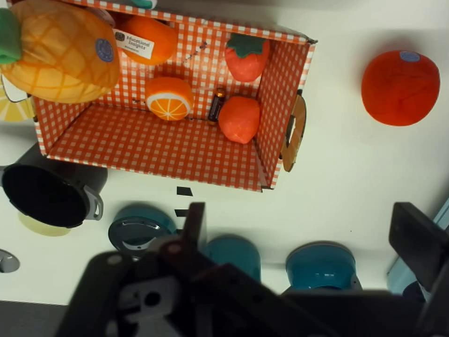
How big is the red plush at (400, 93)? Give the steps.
Actual span ~ 7.9 cm
Opposite edges: (400, 50), (400, 126)
Span in pixels = 126 - 50 = 76 px
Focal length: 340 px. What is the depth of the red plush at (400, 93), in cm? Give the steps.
Depth = focal length * actual span / span in pixels = 340 * 7.9 / 76 = 35.3 cm
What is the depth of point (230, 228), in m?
0.601
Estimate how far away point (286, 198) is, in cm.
54.6
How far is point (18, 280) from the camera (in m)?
0.745
